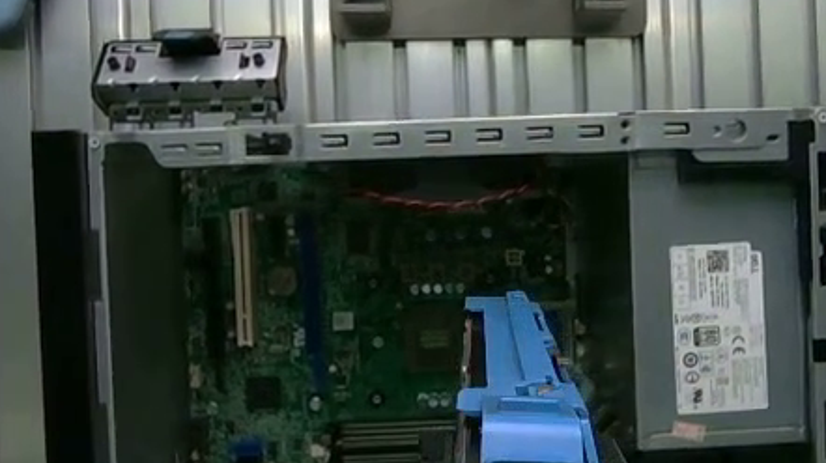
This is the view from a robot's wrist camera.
If someone said the white sticker near (722, 327) is to the right of the blue rail near (526, 413) in this photo, would they be wrong?
Answer: no
Listing them right to left as the camera sees them, which should I name first, the white sticker near (722, 327) or the blue rail near (526, 413)?
Answer: the white sticker
Would the blue rail near (526, 413) need a longer hook than the white sticker near (722, 327) to pull it in to the camera?
Answer: no
Which statement about distance from the camera is false: the white sticker near (722, 327) is nearer or the blue rail near (526, 413) is nearer?
Answer: the white sticker is nearer
